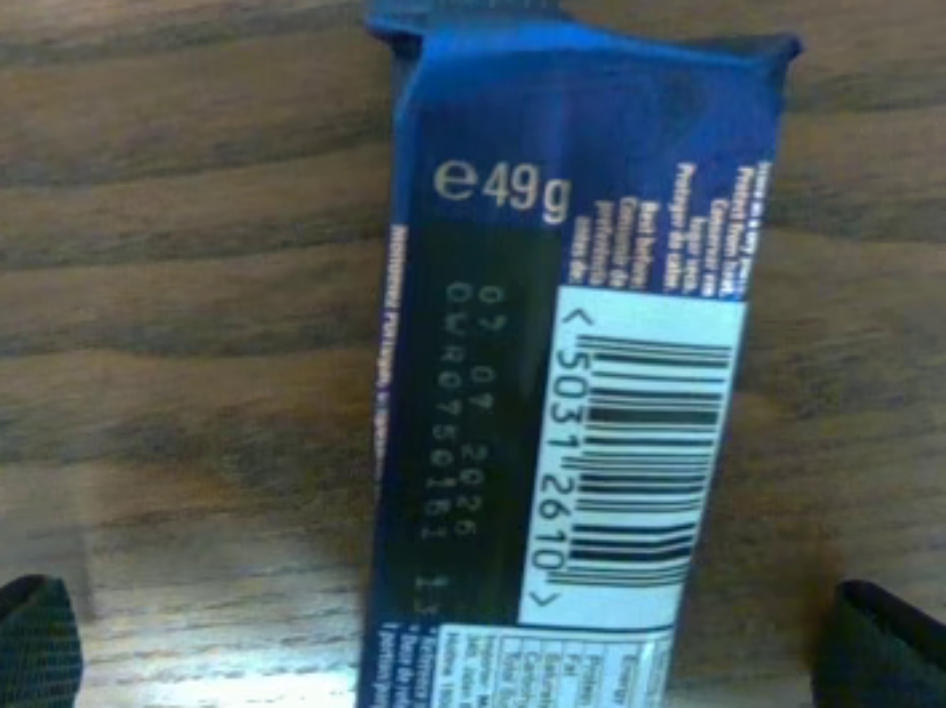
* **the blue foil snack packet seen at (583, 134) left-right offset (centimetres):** 1.3 right
